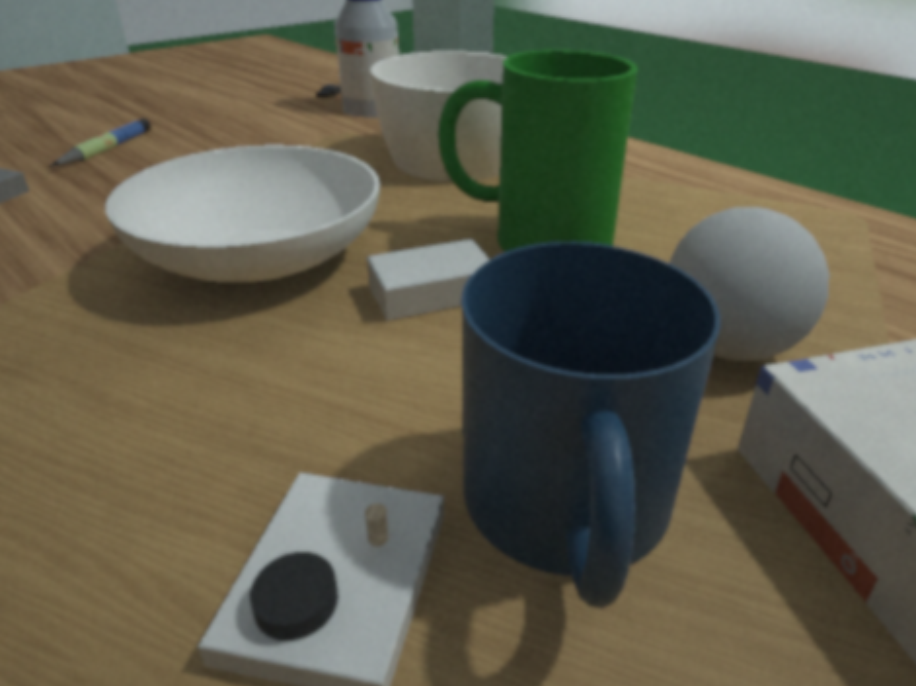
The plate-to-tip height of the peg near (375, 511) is 1.1 centimeters.
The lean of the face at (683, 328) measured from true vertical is 0 deg.
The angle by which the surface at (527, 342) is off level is 90 deg.
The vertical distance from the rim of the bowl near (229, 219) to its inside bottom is 3.7 centimeters.
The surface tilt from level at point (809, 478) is 90 deg.
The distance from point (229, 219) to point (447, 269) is 14.7 centimeters.
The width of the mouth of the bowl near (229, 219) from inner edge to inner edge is 12.6 centimeters.
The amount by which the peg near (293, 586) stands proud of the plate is 0.7 centimeters.
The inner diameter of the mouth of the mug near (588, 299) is 6.9 centimeters.
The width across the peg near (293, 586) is 2.2 centimeters.
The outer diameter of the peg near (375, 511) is 0.6 centimeters.
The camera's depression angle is 35 deg.
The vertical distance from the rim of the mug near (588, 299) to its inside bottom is 7.1 centimeters.
